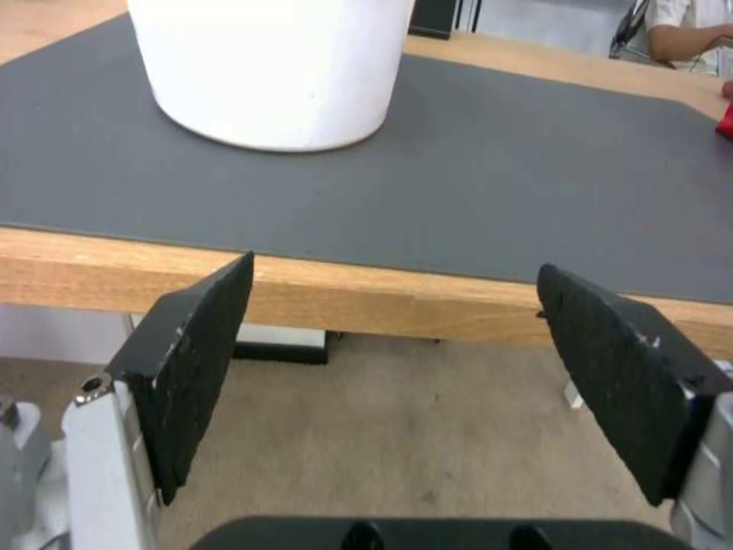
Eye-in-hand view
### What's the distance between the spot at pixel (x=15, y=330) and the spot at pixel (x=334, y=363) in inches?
The distance of the spot at pixel (x=15, y=330) from the spot at pixel (x=334, y=363) is about 36.2 in.

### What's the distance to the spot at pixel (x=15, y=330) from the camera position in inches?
The spot at pixel (x=15, y=330) lies at roughly 41.3 in from the camera.

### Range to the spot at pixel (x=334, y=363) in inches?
The range from the camera to the spot at pixel (x=334, y=363) is 45.7 in.

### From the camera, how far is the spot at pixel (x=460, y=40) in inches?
In camera coordinates, the spot at pixel (x=460, y=40) has a depth of 25.1 in.

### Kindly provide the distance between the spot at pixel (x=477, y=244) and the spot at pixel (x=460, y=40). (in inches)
The distance of the spot at pixel (x=477, y=244) from the spot at pixel (x=460, y=40) is about 20.7 in.

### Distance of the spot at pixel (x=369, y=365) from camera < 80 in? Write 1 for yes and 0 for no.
1

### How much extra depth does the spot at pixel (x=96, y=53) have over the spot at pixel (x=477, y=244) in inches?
The spot at pixel (x=96, y=53) is farther from the camera than the spot at pixel (x=477, y=244) by 4.5 in.

